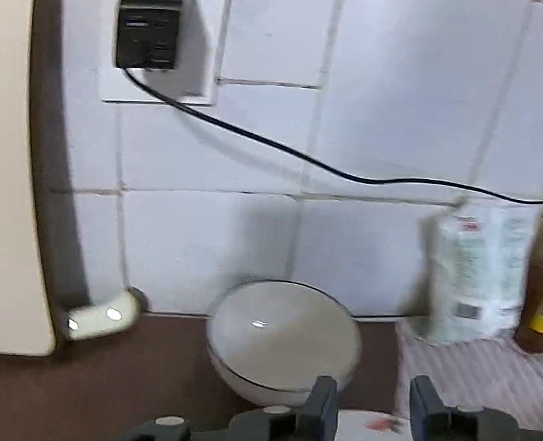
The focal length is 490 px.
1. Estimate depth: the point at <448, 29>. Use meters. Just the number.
0.344
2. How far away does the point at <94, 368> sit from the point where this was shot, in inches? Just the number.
15.3
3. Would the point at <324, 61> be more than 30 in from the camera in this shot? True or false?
False
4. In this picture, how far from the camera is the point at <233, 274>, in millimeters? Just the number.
459
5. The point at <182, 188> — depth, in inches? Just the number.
16.0
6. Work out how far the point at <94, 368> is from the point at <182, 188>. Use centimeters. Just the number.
16.8
